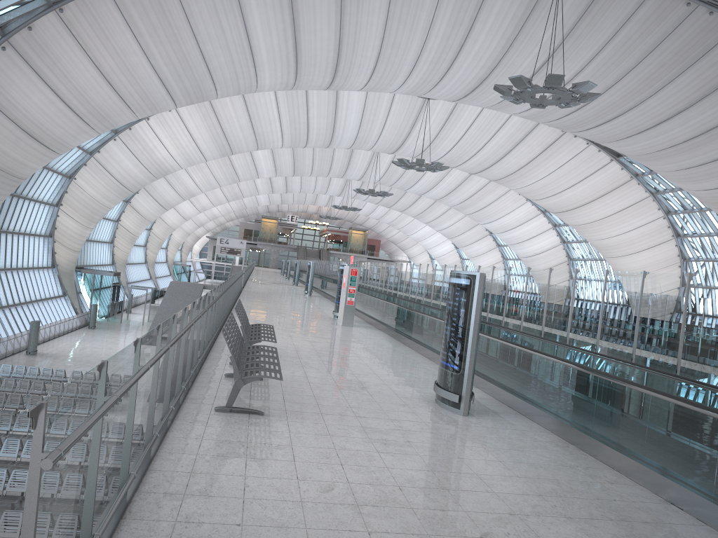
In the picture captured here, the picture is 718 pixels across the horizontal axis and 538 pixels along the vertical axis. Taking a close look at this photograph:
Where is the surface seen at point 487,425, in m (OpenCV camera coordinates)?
(1.60, 1.94, 7.71)

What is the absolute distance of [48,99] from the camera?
26632 millimetres

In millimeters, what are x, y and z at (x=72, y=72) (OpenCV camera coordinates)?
(-11994, -8236, 26039)

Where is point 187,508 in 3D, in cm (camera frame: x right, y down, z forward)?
(-115, 160, 415)

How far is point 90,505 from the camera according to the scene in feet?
11.0

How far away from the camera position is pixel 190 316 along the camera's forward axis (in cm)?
784

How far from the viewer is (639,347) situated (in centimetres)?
886

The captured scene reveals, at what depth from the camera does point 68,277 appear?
47.1 m

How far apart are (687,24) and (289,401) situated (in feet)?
88.0

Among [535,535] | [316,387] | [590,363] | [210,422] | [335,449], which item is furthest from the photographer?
[590,363]

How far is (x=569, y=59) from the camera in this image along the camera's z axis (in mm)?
29045

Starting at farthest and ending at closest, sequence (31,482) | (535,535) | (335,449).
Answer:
1. (335,449)
2. (535,535)
3. (31,482)

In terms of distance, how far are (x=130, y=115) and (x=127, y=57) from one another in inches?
193

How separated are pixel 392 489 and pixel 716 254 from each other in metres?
49.7

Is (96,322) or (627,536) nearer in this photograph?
(627,536)

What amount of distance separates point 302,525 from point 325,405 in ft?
11.9

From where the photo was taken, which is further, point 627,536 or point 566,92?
point 566,92

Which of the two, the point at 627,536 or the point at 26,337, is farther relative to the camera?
the point at 26,337

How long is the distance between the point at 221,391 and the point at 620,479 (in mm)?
4643

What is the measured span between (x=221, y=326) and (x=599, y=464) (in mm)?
10066

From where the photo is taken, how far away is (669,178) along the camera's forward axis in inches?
1533

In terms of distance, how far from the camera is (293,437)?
6151mm

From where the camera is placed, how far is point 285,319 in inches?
727
